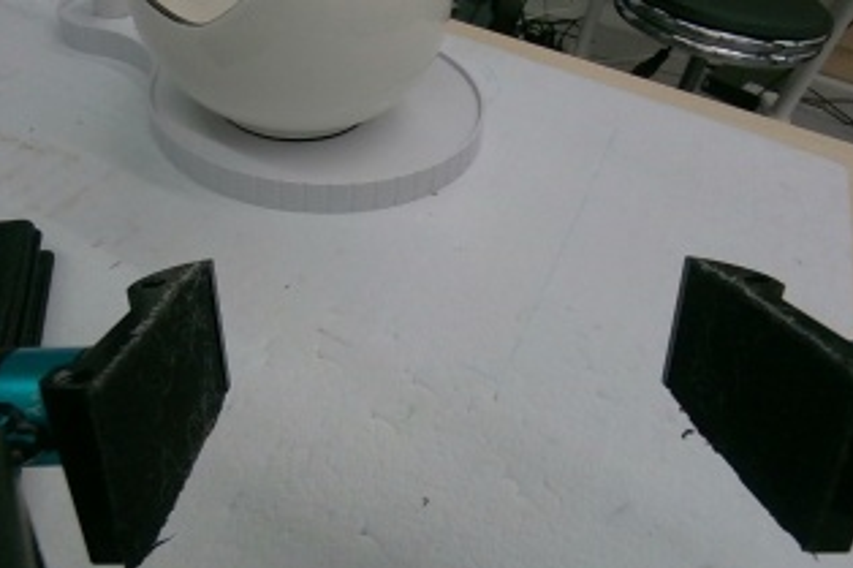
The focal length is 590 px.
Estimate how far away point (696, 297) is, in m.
0.101
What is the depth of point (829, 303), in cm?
24.5
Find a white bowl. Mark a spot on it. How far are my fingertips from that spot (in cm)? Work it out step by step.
Where the fingertips would meet: pixel (445, 360), depth: about 11.2 cm
White bowl: pixel (297, 66), depth: about 21.6 cm
Forward = object depth - fingertip depth = 21.6 - 11.2 = 10.4 cm
Right of the fingertips: about -4.6 cm
Down from the fingertips: about -10.1 cm
Straight-line distance = sqrt(forward^2 + right^2 + down^2) = sqrt(10.4^2 + (-4.6)^2 + (-10.1)^2) = 15.2 cm
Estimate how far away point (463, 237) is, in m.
0.251
